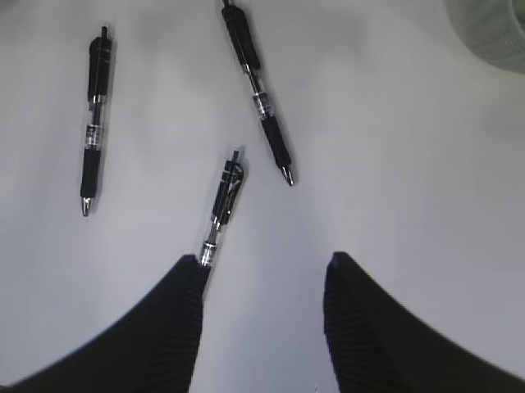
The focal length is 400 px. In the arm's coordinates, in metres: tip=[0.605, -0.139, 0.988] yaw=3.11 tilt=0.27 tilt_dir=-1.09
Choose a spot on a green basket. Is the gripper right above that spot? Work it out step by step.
Green basket: at (489, 24)
Where the gripper would land: (288, 168)
Gap right in the picture ≈ 0.113 m
Gap up in the picture ≈ 0.092 m
Picture right, in the arm's axes = (cos(yaw), sin(yaw)) = (cos(3.11), sin(3.11)) = (-1.000, 0.032)
Picture up, in the arm's axes = (-sin(yaw), cos(yaw)) = (-0.032, -1.000)
Move = gap right × picture right + gap up × picture up = 0.113 × (-1.000, 0.032) + 0.092 × (-0.032, -1.000) = (-0.116, -0.088) m
Goal = tip + move = (0.605, -0.139) + (-0.116, -0.088) = (0.489, -0.227) m
Length of the move = √((-0.116)² + (-0.088)²) = 0.146 m
Lined up (within 0.02 m)? 0.146 ≥ 0.02, so no
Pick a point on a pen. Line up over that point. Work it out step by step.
Pen: at (101, 45)
Where the gripper would land: (288, 168)
Gap right in the picture ≈ -0.144 m
Gap up in the picture ≈ 0.090 m
Picture right, in the arm's axes = (cos(yaw), sin(yaw)) = (cos(3.11), sin(3.11)) = (-1.000, 0.032)
Picture up, in the arm's axes = (-sin(yaw), cos(yaw)) = (-0.032, -1.000)
Move = gap right × picture right + gap up × picture up = -0.144 × (-1.000, 0.032) + 0.090 × (-0.032, -1.000) = (0.141, -0.095) m
Goal = tip + move = (0.605, -0.139) + (0.141, -0.095) = (0.746, -0.234) m
Length of the move = √(0.141² + (-0.095)²) = 0.170 m
Lined up before moving (within 0.02 m)? 0.170 ≥ 0.02, so no
